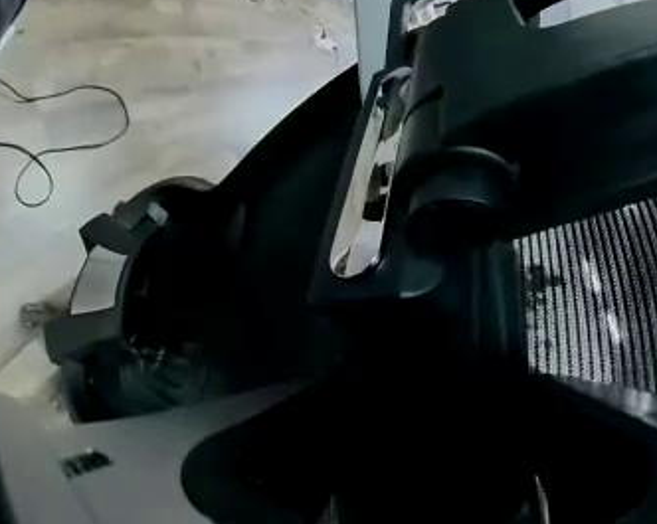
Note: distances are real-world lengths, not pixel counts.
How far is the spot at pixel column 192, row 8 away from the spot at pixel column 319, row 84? 109.0 cm
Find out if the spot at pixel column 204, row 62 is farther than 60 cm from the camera yes
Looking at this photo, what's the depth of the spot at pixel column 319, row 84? 215.9 cm
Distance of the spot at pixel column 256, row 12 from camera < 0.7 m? no
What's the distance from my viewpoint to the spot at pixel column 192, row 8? 133.6 cm
